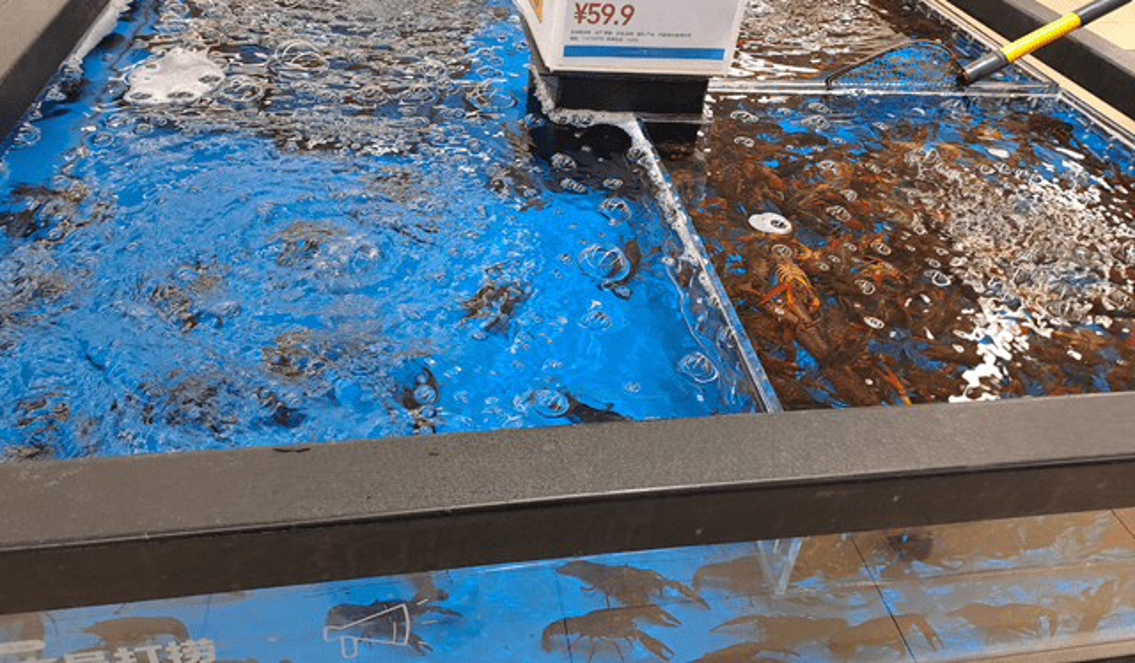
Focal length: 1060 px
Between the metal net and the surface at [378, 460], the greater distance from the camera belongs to the metal net.
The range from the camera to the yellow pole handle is 1.88 m.
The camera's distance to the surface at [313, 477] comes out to 0.97 m.
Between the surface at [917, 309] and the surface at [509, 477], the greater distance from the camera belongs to the surface at [917, 309].
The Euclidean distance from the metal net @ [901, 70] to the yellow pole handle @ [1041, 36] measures 0.24 m.
